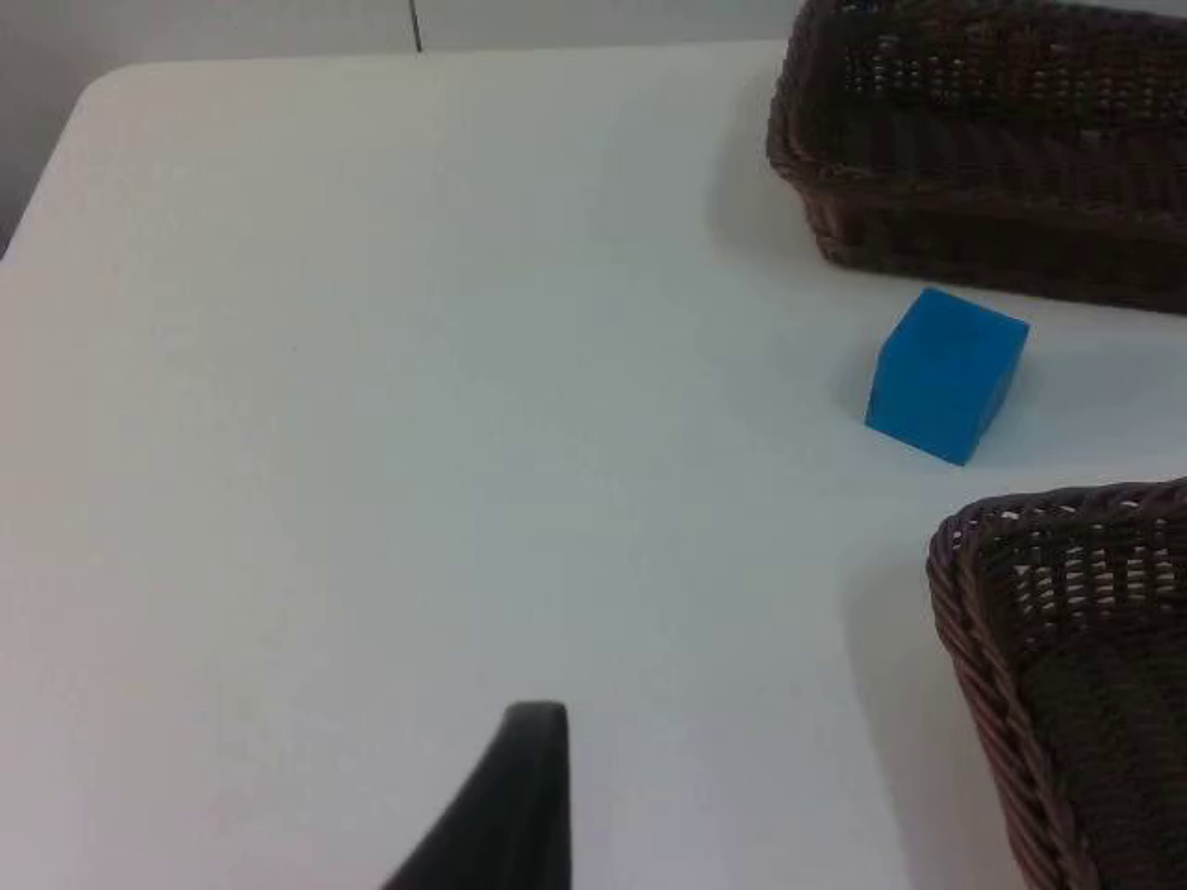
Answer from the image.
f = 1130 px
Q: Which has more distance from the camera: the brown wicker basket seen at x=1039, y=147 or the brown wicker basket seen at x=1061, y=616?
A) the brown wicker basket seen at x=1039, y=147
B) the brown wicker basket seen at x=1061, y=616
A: A
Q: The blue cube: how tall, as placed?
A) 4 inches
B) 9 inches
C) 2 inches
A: C
